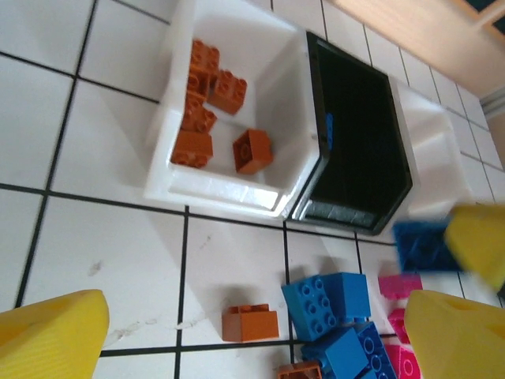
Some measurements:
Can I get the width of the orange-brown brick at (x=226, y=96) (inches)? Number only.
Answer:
1.2
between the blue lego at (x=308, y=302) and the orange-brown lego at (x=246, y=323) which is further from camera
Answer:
blue lego
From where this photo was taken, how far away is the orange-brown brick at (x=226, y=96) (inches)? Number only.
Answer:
11.7
